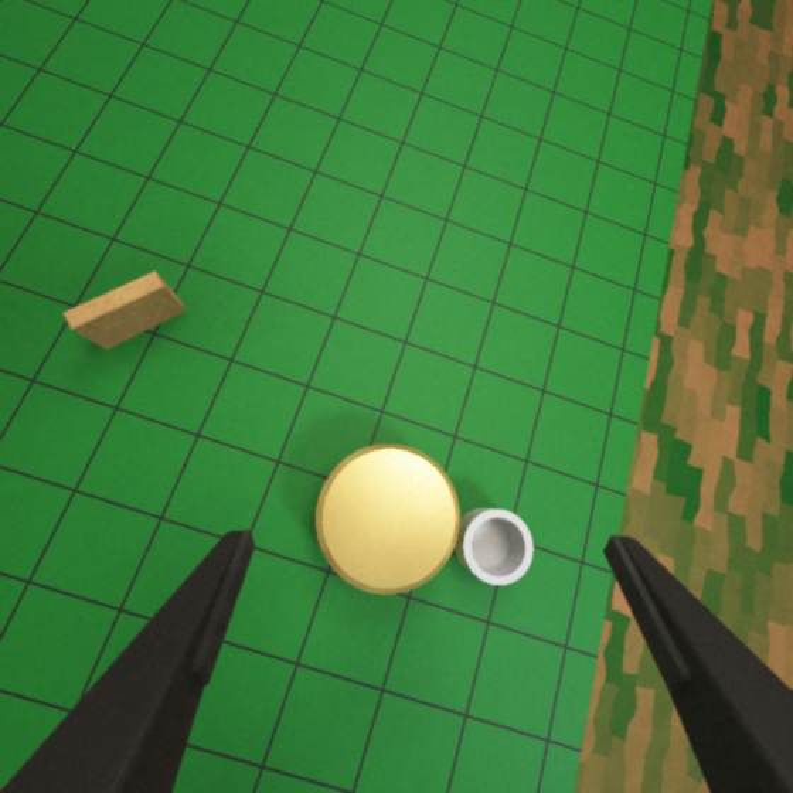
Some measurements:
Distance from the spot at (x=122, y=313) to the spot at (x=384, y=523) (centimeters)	20.1 cm
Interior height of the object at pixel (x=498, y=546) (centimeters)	2.3 cm
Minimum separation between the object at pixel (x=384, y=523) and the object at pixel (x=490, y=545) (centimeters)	0.6 cm
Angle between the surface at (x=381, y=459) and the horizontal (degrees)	0 deg
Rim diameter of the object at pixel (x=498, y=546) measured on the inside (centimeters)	3.4 cm
